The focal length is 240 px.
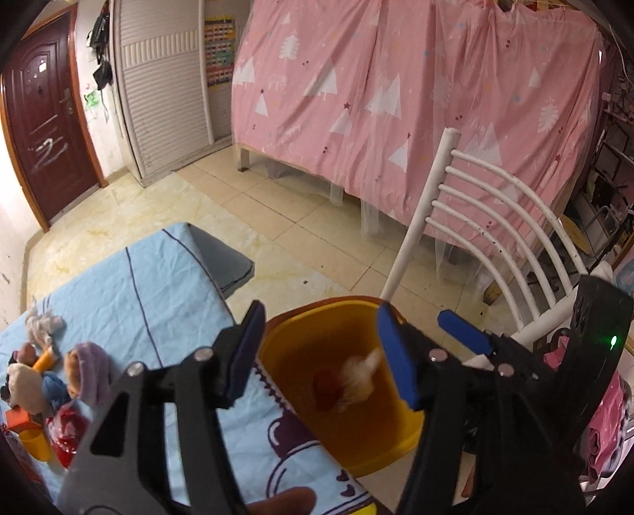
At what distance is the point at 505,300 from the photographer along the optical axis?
3.649 ft

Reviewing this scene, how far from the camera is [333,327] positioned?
0.36 m

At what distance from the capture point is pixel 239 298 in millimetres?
1054

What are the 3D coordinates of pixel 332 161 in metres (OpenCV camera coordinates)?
(0.062, -0.469, 1.231)

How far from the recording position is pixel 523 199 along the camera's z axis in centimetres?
77.5

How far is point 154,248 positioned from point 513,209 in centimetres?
49.5

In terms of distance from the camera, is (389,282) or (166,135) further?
(166,135)

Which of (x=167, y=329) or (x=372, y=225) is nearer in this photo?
(x=167, y=329)

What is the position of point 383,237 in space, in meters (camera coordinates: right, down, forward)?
(0.359, -0.073, 1.365)

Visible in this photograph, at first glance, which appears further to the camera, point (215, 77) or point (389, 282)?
point (215, 77)

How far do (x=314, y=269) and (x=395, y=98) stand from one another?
0.91 meters

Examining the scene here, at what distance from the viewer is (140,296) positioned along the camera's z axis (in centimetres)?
19.1

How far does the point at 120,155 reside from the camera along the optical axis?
1.67m

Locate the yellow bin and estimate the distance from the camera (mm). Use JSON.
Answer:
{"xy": [301, 329], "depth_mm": 329}

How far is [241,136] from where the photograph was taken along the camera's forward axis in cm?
153.9

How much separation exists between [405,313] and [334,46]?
4.478 feet

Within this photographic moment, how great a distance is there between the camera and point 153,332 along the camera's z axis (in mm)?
170

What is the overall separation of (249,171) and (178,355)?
1.84m

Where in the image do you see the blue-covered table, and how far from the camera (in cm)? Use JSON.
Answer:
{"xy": [131, 285], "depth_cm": 19.7}
